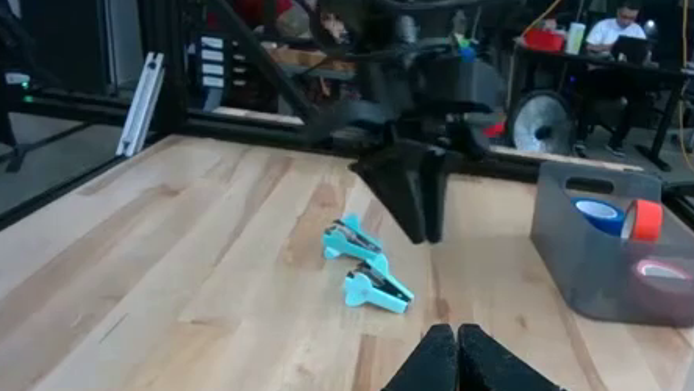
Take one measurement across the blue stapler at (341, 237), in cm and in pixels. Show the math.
Physical span ≈ 4.8 cm
Opposite edges: (322, 237), (374, 237)
Span in the image = 374 - 322 = 52 px
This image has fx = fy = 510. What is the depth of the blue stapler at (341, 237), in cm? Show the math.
Depth = focal length * physical span / span in the image = 510 * 4.8 / 52 = 47.1 cm
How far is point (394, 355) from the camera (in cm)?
35.8
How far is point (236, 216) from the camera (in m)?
0.515
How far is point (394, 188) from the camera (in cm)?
39.1
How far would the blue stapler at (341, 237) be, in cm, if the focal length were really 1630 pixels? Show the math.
Depth = focal length * physical span / span in the image = 1630 * 4.8 / 52 = 150.5 cm
